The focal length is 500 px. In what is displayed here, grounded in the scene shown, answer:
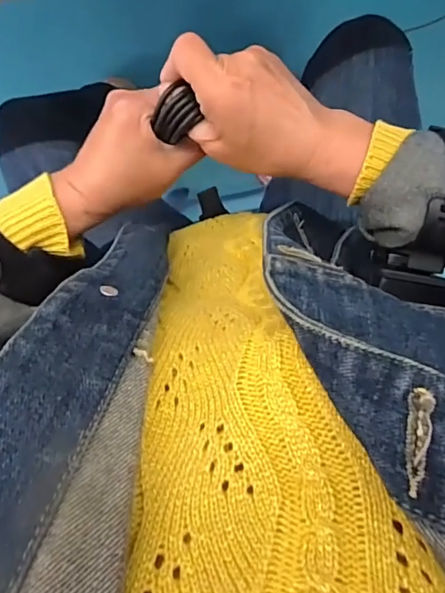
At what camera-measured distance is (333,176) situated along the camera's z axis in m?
0.284

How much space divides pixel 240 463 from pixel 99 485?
0.159 ft

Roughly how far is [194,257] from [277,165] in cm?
8.6

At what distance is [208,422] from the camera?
0.652 ft

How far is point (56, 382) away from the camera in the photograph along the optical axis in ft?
0.582

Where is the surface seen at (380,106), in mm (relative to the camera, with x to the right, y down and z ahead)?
(168, -203, 496)

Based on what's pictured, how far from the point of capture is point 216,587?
6.63 inches

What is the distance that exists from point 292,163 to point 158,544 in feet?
0.632

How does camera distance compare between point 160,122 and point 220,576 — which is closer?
point 220,576

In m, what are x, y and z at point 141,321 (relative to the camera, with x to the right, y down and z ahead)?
(-0.032, 0.007, 0.210)

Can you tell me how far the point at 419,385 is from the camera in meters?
0.164

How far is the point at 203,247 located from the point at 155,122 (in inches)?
3.55

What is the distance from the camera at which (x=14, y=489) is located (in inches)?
6.14

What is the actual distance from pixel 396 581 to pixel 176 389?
9.4 centimetres

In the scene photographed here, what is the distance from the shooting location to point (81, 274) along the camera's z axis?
0.760 feet

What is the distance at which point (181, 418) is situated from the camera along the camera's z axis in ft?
0.677

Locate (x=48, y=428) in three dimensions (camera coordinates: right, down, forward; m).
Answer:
(-0.052, 0.036, 0.166)

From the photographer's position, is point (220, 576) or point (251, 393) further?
point (251, 393)

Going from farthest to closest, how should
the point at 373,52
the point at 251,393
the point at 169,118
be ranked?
the point at 373,52
the point at 169,118
the point at 251,393

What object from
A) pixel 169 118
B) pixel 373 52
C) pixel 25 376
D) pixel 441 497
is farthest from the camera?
pixel 373 52

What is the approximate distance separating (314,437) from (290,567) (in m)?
0.038

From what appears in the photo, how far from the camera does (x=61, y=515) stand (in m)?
0.156

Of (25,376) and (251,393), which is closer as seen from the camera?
(25,376)
